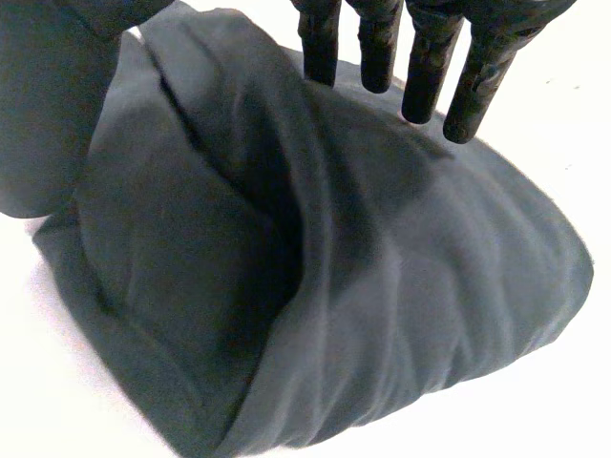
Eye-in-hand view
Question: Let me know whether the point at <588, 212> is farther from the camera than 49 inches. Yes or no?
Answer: No.

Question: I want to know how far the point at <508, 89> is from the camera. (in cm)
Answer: Close to 59.6 centimetres.

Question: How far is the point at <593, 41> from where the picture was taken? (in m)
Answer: The point at <593, 41> sits about 0.530 metres away.

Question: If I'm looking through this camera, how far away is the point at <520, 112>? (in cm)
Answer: 59.3 centimetres or so.

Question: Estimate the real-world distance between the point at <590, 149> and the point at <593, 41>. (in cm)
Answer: ~15.1 centimetres

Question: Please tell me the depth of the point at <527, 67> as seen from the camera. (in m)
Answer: It's 0.577 metres away.

